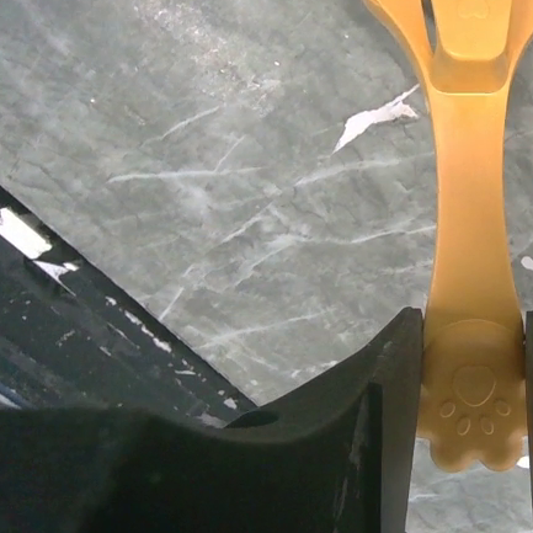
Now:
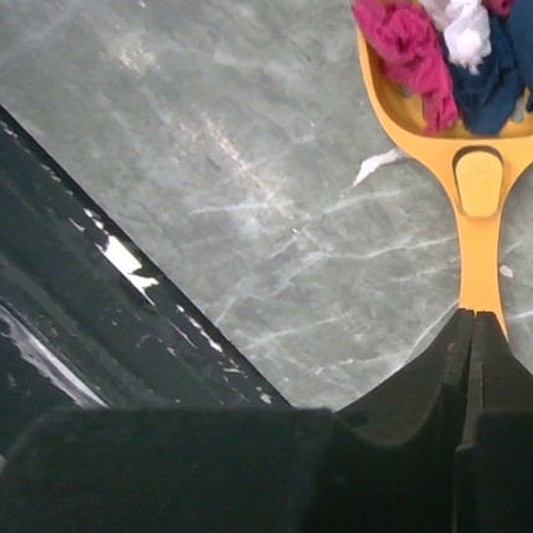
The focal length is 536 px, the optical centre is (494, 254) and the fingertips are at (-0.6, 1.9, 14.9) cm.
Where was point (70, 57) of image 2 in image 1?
out of view
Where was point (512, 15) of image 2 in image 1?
out of view
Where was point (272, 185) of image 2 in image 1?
[223, 146]
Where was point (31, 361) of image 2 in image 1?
out of view
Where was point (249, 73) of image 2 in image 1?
out of view
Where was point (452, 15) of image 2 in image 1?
out of view
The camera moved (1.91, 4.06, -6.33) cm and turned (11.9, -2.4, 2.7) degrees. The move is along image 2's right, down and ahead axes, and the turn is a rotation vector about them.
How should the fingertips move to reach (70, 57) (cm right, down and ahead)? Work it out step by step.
In image 1: out of view, so can't triangulate
Estimated depth ≈ 24.7 cm
Right of the camera ≈ -19.8 cm
Down from the camera ≈ -9.2 cm
From the fingertips = (right, down, depth) - fingertips = (-19.8, -9.2, 24.7) - (-0.6, 1.9, 14.9) = (-19.2, -11.1, 9.8) cm
Would closing now pinch that exact spot? no
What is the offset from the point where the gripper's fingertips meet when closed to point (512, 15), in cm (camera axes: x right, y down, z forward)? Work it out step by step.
In image 1: out of view, so can't triangulate
Estimated depth ≈ 23.1 cm
Right of the camera = (x - centre x) * depth / focal length = (512 - 494) * 23.1 / 536 = 0.8 cm
Down from the camera = (y - centre y) * depth / focal length = (15 - 254) * 23.1 / 536 = -10.3 cm
From the fingertips = (right, down, depth) - fingertips = (0.8, -10.3, 23.1) - (-0.6, 1.9, 14.9) = (1.4, -12.2, 8.2) cm
Would closing now pinch that exact spot? no
